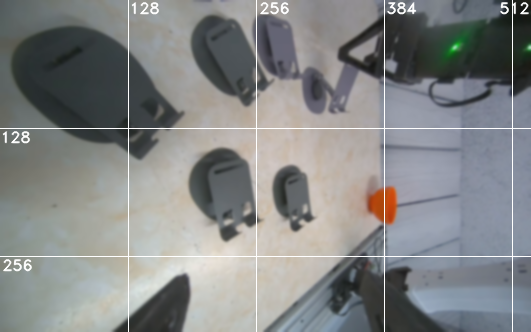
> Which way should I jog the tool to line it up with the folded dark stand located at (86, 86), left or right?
To line up with the folded dark stand located at (86, 86), the gripper must shift left.
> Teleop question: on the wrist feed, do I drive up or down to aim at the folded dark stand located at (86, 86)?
Judging by the wrist camera, the tool tip reaches alignment with the folded dark stand located at (86, 86) by moving up.
